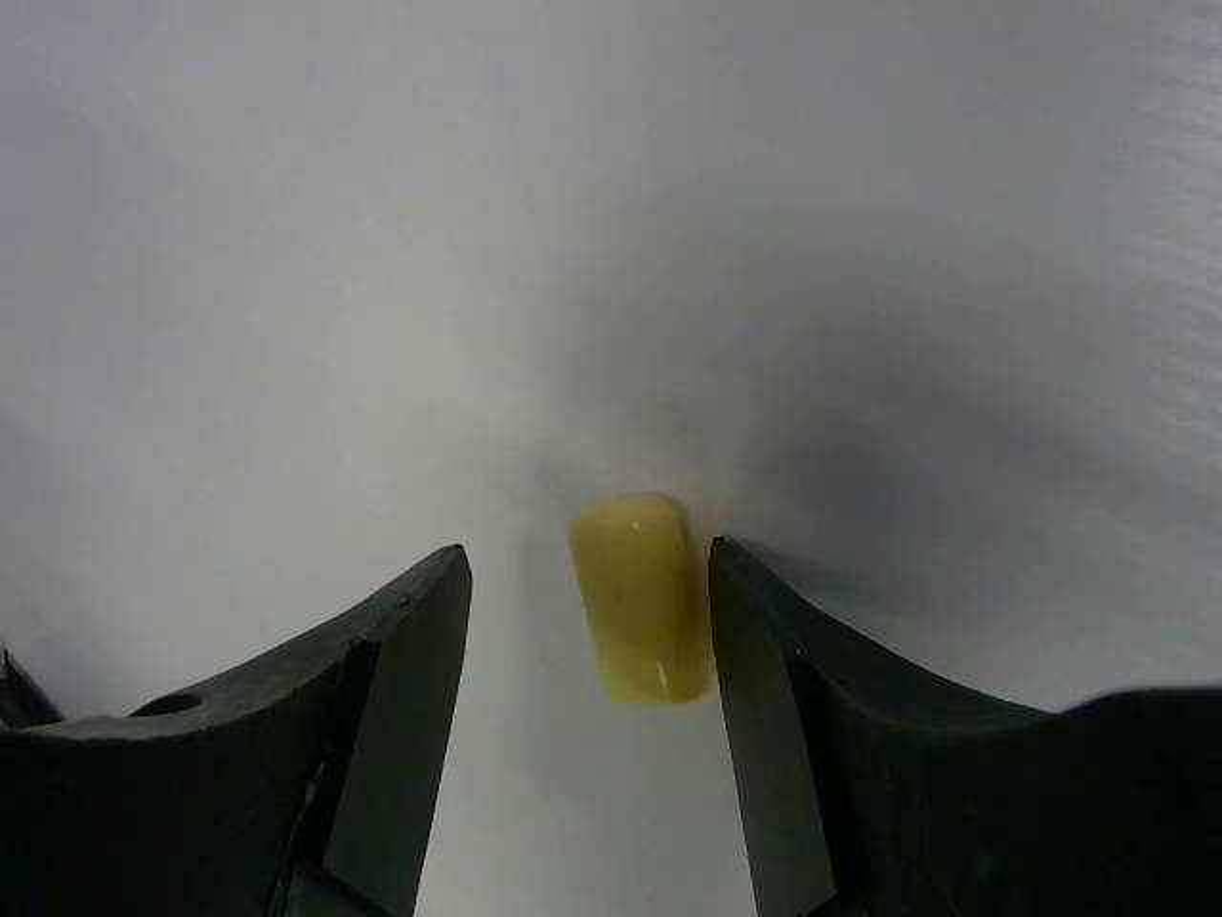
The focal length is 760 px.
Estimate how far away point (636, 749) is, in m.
0.174
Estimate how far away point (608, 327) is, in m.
0.155
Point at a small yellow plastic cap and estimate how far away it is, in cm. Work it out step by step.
Position in the image: (636, 597)
Endpoints: (620, 495), (668, 703)
Span in the image = sqrt((668 - 620)**2 + (703 - 495)**2) = 213 px
Real span ~ 4.2 cm
Depth = focal length * real span / span in the image = 760 * 4.2 / 213 = 15.0 cm
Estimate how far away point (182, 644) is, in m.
0.283
